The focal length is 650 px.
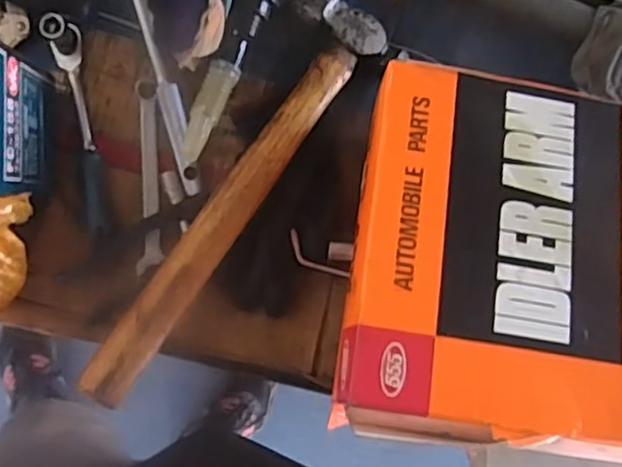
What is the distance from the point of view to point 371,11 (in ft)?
1.983

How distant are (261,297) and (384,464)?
3.245 ft

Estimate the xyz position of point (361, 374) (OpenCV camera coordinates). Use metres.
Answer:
(0.030, 0.084, 0.386)

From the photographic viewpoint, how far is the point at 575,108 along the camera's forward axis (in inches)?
17.61

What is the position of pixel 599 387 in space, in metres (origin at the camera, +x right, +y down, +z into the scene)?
(0.176, 0.094, 0.400)

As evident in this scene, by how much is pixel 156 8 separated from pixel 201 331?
27.3 centimetres

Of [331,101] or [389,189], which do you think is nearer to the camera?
[389,189]

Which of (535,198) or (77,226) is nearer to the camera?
(535,198)

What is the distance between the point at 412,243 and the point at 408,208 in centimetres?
2.3

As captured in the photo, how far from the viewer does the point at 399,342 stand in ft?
1.285

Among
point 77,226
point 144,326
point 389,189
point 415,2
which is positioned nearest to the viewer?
point 389,189

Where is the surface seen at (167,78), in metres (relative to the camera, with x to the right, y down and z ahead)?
(-0.123, -0.132, 0.548)

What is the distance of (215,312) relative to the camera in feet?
1.817

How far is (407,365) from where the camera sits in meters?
0.388

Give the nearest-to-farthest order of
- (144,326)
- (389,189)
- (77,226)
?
1. (389,189)
2. (144,326)
3. (77,226)

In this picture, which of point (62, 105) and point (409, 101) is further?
point (62, 105)

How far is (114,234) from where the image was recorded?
544 mm

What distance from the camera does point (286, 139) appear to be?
1.764 feet

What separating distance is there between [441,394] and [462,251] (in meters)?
0.090

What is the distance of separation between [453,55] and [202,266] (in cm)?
31.0

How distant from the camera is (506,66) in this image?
61.1 cm

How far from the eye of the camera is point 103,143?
1.810 ft

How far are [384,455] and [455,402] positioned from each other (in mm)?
1098
